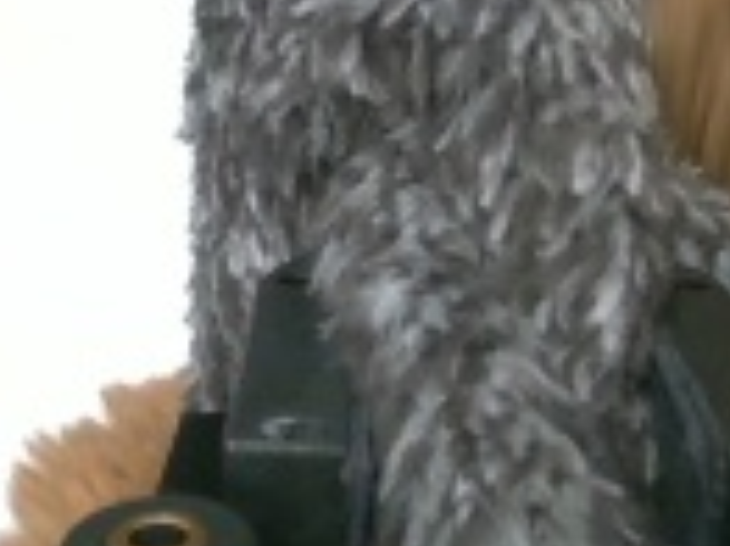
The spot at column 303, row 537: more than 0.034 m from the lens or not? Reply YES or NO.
YES.
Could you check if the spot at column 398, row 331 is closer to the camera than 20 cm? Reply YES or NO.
YES.
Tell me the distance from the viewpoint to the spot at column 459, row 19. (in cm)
Roughly 9 cm.
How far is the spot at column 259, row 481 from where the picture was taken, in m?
Roughly 0.07 m.
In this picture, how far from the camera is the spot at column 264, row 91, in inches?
Roughly 4 in.
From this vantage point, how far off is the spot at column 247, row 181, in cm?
Roughly 10 cm.
